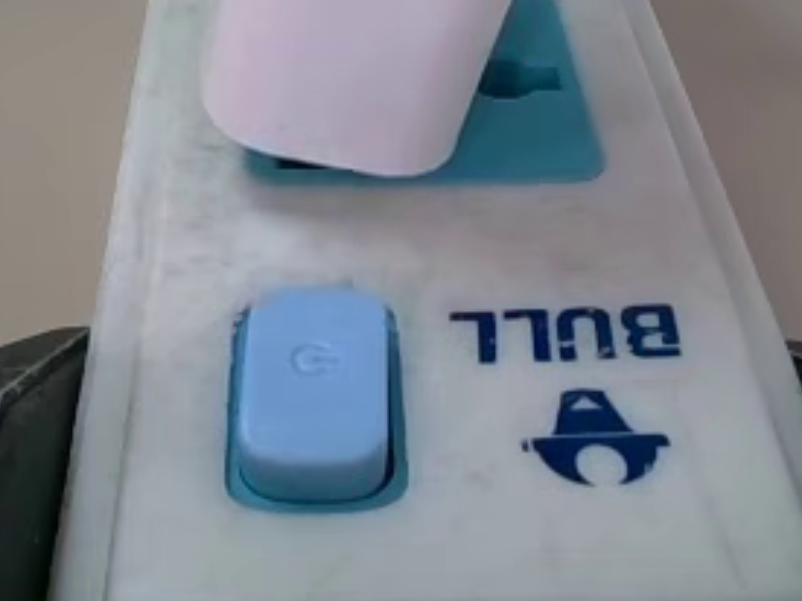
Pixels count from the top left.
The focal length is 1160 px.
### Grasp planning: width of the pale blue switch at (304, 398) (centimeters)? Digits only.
1.2

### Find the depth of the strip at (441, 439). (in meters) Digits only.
0.083

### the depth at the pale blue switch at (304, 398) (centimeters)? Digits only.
8.0

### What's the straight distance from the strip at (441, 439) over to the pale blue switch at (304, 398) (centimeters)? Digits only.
1.0

